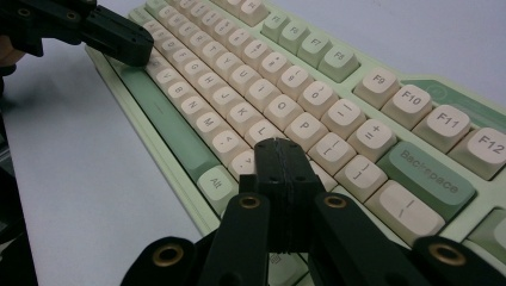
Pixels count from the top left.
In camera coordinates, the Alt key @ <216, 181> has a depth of 13.5 centimetres.
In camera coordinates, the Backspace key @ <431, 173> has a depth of 11.2 centimetres.
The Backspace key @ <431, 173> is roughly 1.8 centimetres across.
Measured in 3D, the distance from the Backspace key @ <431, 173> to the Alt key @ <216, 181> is 10.0 centimetres.
